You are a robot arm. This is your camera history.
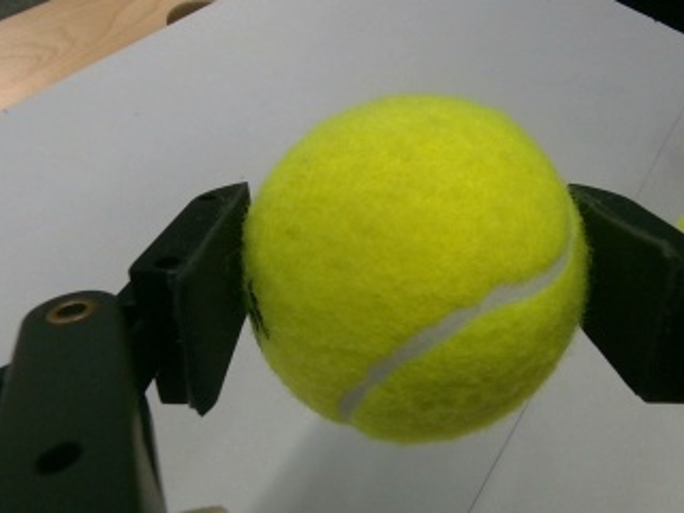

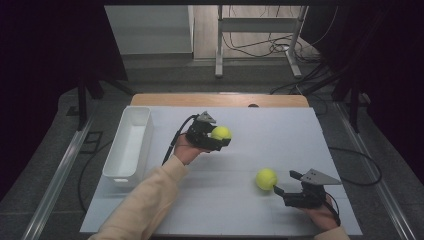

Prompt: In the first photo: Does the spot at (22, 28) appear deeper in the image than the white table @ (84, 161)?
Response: yes

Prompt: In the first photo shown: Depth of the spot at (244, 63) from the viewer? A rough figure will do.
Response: Somewhere near 29 cm.

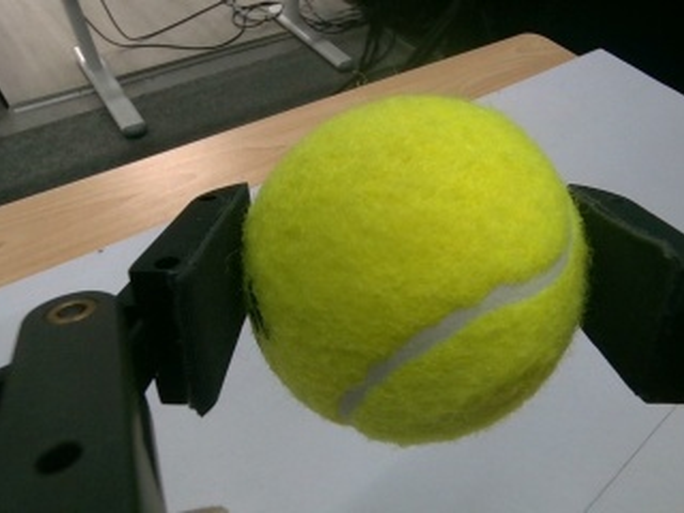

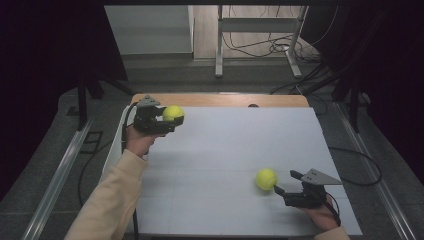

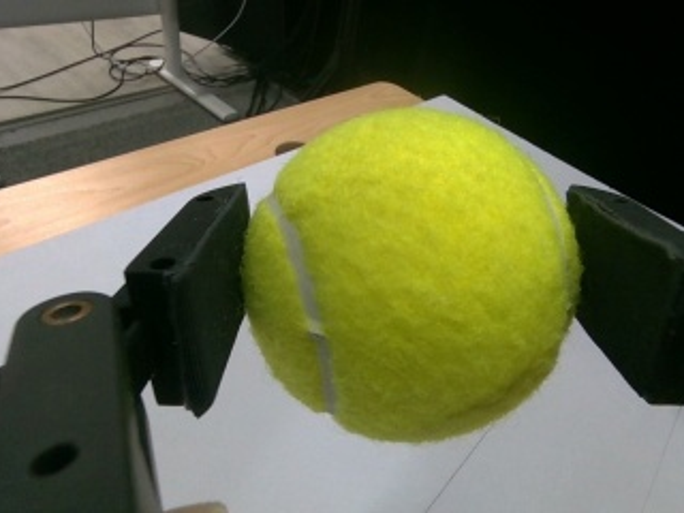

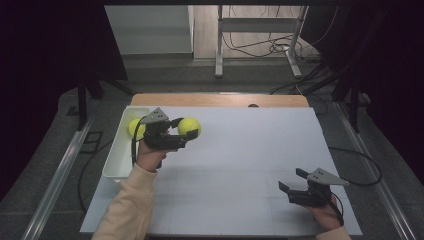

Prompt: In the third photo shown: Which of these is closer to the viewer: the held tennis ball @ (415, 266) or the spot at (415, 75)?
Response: That's the held tennis ball @ (415, 266).

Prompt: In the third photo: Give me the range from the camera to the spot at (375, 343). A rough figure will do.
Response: Looks like 6 cm.

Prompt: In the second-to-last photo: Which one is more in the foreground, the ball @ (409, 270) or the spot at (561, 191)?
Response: The ball @ (409, 270) is closer.

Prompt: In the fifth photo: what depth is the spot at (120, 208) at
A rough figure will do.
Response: 41 cm from the camera.

